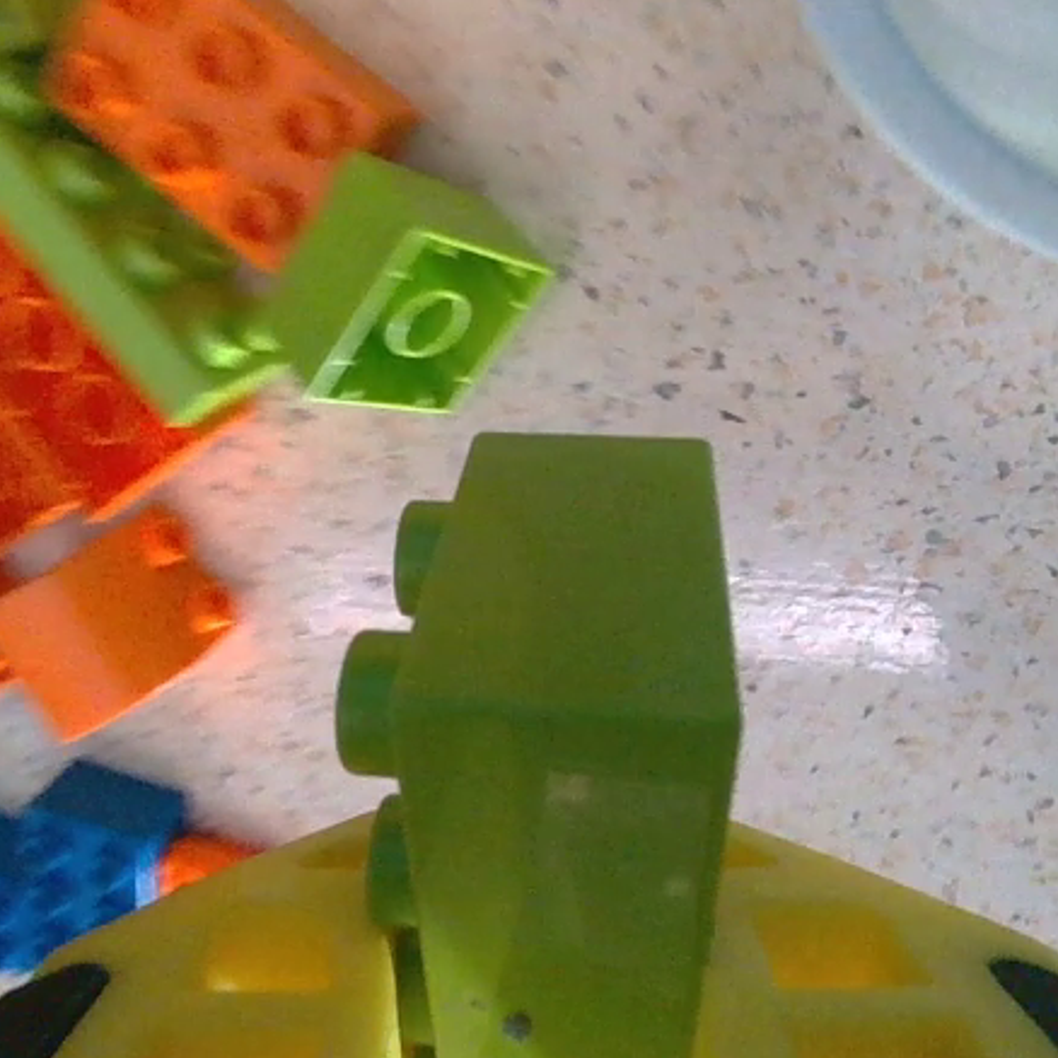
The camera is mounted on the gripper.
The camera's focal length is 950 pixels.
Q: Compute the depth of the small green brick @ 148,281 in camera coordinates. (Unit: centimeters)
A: 14.8 centimeters
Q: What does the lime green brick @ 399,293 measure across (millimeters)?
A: 36 millimeters
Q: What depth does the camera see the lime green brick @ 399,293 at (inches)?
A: 5.5 inches
